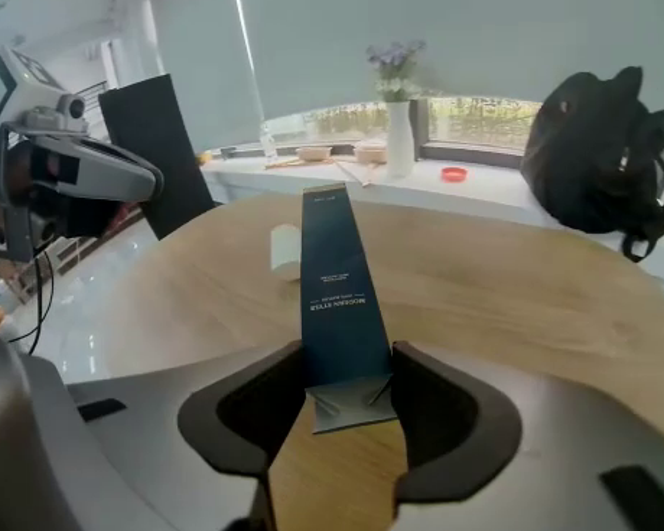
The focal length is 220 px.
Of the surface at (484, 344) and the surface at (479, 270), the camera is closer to the surface at (484, 344).
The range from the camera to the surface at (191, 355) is 23.5cm.
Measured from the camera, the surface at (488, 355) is 16.6cm away.
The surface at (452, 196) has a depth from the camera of 51.1cm.
